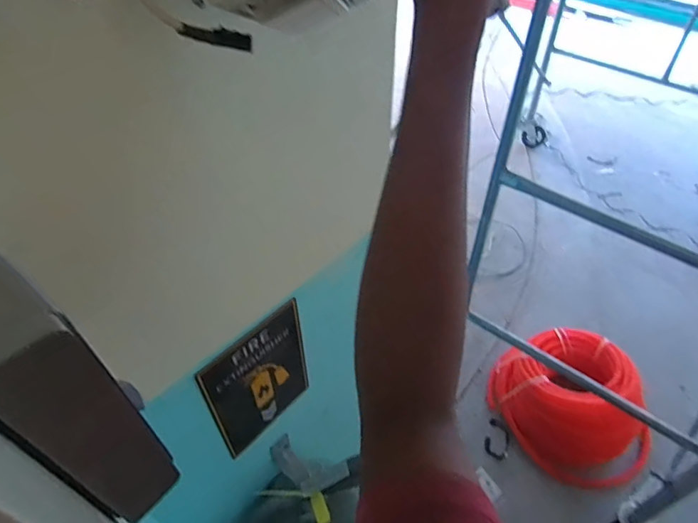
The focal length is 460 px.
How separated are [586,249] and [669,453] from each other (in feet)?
3.470

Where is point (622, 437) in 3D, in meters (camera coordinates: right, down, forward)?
(0.808, 0.520, 1.290)

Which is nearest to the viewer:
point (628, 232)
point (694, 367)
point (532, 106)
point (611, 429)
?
point (628, 232)

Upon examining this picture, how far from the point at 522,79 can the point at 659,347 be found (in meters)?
1.496

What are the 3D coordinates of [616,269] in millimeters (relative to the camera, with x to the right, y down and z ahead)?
(1139, 35, 1858)

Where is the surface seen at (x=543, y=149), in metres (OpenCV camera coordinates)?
(1.154, -0.662, 2.628)

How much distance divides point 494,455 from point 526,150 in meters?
1.797

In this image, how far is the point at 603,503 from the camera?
50.59 inches

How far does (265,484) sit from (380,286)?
487 mm

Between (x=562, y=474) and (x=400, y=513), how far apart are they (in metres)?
1.396

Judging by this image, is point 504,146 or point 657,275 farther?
point 657,275

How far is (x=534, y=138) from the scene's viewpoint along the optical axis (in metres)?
2.601

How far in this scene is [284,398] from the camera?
0.611 metres

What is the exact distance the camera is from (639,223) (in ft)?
6.983

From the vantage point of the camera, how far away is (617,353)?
4.761 feet

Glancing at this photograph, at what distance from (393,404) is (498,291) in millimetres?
1764

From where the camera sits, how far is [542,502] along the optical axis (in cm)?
133.1

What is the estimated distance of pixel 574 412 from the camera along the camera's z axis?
1.364m

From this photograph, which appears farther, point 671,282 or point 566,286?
point 566,286

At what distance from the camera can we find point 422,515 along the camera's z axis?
0.217m

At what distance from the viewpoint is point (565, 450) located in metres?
1.354

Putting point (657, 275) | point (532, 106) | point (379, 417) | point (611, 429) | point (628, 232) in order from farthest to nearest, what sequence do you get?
point (532, 106), point (657, 275), point (611, 429), point (628, 232), point (379, 417)

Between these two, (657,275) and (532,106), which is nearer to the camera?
(657,275)
